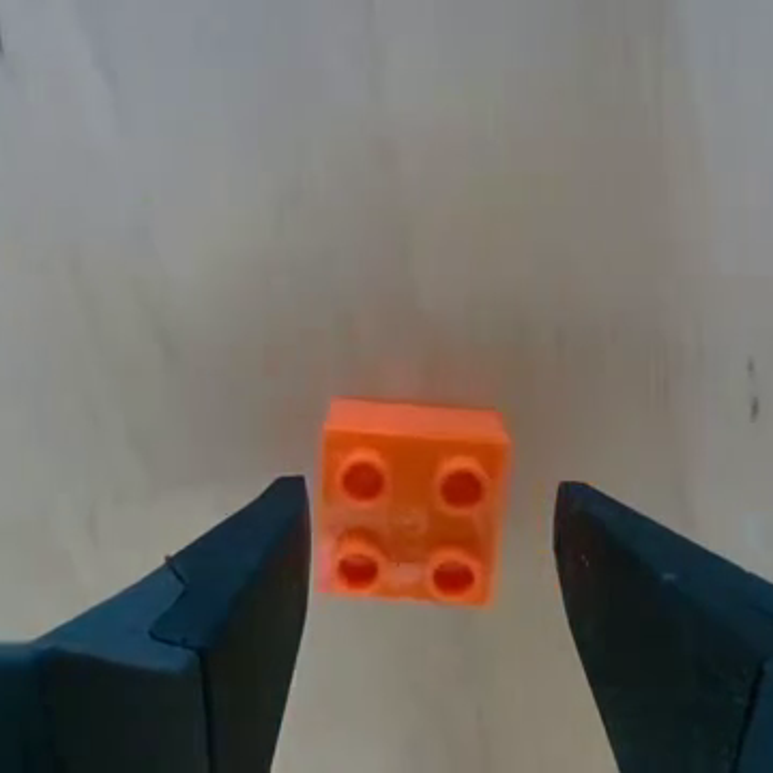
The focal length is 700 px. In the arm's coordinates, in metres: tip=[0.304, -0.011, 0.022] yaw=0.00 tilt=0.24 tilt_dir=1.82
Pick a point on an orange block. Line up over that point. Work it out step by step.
Orange block: at (413, 499)
Spot straight below the gripper: (434, 509)
Offset right in the picture ≈ -0.004 m
Offset up in the picture ≈ 0.001 m
Picture right, in the arm's axes = (cos(yaw), sin(yaw)) = (cos(0.00), sin(0.00)) = (1.000, 0.000)
Picture up, in the arm's axes = (-sin(yaw), cos(yaw)) = (0.000, 1.000)
Move = offset right * picture right + offset up * picture up = -0.004 * (1.000, 0.000) + 0.001 * (0.000, 1.000) = (-0.004, 0.001) m
Goal = tip + move = (0.304, -0.011) + (-0.004, 0.001) = (0.300, -0.010) m
Distance to move = sqrt((-0.004)^2 + 0.001^2) = 0.004 m
Lined up to begin with (within 0.02 m)? 0.004 < 0.02, so yes
